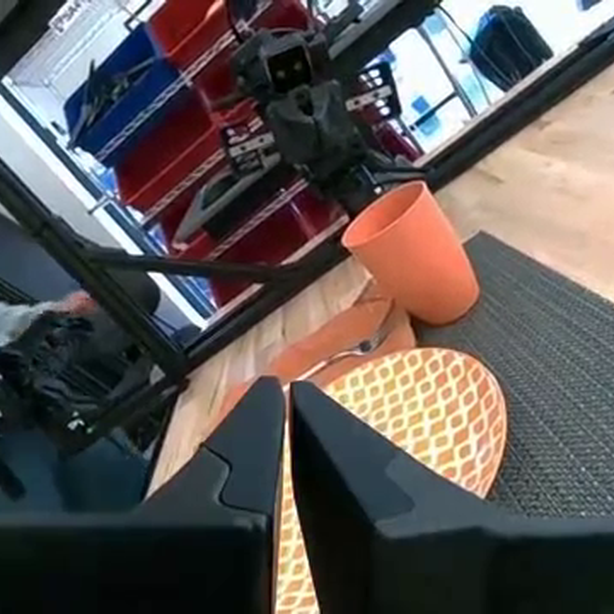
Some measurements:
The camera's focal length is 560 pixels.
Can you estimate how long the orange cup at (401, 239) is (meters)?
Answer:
~0.117 m.
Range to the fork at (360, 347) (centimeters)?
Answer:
~50.2 cm.
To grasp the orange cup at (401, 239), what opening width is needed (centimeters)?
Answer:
~7.1 cm.
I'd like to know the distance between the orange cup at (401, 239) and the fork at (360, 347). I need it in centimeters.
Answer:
~11.8 cm.
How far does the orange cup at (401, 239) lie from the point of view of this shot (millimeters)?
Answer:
~424 mm.
